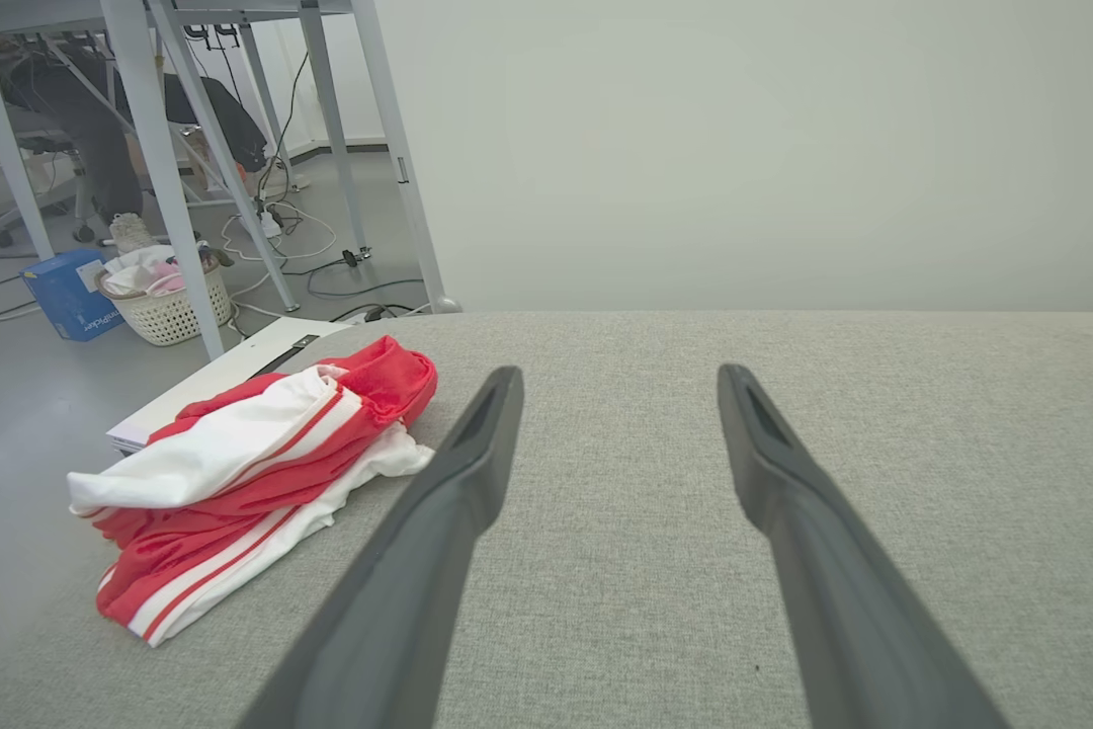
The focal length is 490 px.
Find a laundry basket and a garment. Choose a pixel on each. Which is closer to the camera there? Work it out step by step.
Laundry basket: at (166, 305), depth ≈ 110.3 cm
Garment: at (247, 476), depth ≈ 24.5 cm
Comparison: 24.5 < 110.3
Closer: garment
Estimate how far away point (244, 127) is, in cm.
201.5
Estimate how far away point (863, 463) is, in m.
0.286
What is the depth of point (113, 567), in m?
0.254
